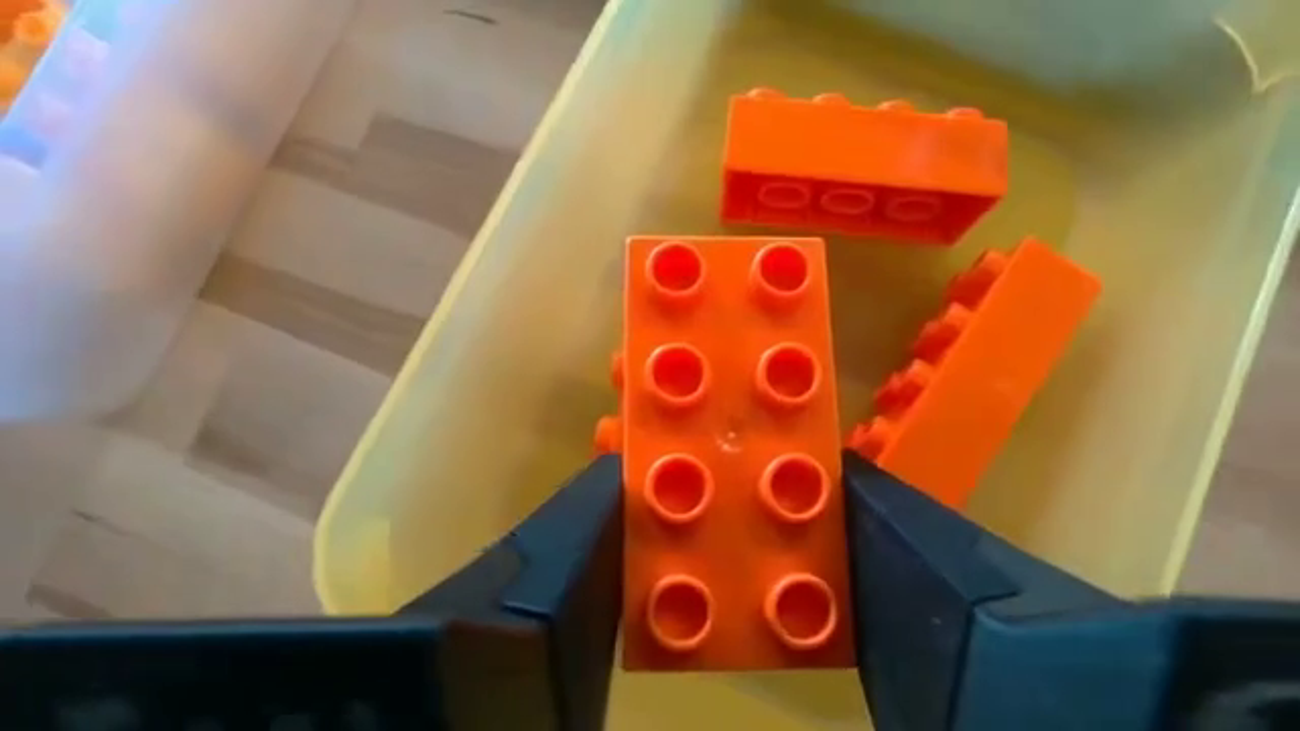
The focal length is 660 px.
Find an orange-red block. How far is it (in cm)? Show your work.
Pixel: (886, 171)
Opposite edges: (726, 152), (1005, 181)
Size in the image = √((1005 − 726)² + (181 − 152)²) = 281 px
Actual size ≈ 6.4 cm
Depth = focal length × actual size ÷ size in the image = 660 × 6.4 ÷ 281 = 15.0 cm
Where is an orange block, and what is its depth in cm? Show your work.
Pixel: (990, 346)
Opposite edges: (923, 330), (1030, 399)
Size in the image = √((1030 − 923)² + (399 − 330)²) = 127 px
Actual size ≈ 2.5 cm
Depth = focal length × actual size ÷ size in the image = 660 × 2.5 ÷ 127 = 13.0 cm
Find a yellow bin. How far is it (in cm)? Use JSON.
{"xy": [1140, 90], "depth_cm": 15.9}
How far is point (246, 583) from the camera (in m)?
0.173
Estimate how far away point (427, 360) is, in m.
0.114
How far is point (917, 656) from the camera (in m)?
0.071
